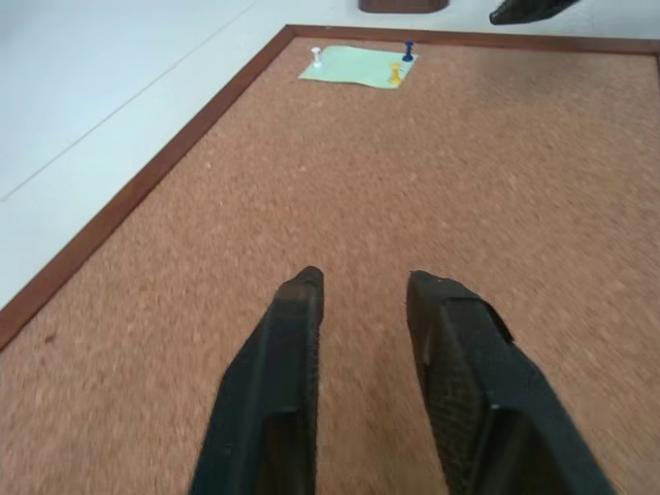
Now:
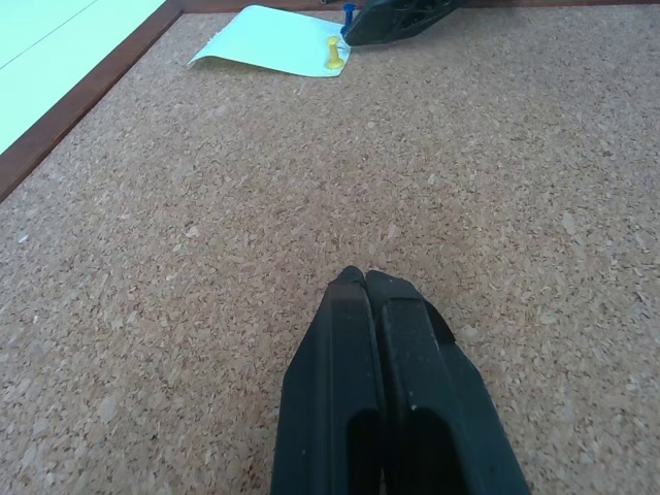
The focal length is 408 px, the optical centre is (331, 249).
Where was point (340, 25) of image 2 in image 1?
[402, 54]
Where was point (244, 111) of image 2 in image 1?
[334, 106]
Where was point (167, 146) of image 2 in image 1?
[286, 123]
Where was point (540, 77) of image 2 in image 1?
[526, 99]
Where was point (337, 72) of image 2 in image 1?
[396, 86]
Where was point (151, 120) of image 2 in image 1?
[276, 106]
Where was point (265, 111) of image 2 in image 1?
[347, 107]
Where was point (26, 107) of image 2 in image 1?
[192, 93]
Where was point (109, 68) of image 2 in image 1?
[248, 72]
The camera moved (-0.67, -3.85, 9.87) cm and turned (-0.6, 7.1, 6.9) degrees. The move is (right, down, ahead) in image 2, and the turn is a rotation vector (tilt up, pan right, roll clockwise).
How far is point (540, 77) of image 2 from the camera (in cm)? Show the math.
Match in image 1: (526, 99)
Lens distortion: small
Without the rotation = (526, 99) rotated by (0.6, -7.1, -6.9) degrees = (449, 83)
Parallax in x = 449 - 540 = -91 px
Pixels from centre = 449 - 331 = 118 px
Depth = (focal length * move right - pixels from centre * move ahead) / parallax = (408 * (-0.67) - 118 * 9.87) / (-91) = (-273.36 - 1164.66) / (-91) = -1438.02 / (-91) = 15.8 cm
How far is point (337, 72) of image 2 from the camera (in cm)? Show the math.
Match in image 1: (396, 86)
Lens distortion: small
Without the rotation = (396, 86) rotated by (0.6, -7.1, -6.9) degrees = (325, 79)
Parallax in x = 325 - 337 = -12 px
Pixels from centre = 325 - 331 = -6 px
Depth = (focal length * move right - pixels from centre * move ahead) / parallax = (408 * (-0.67) - (-6) * 9.87) / (-12) = (-273.36 - (-59.22)) / (-12) = -214.14 / (-12) = 17.8 cm
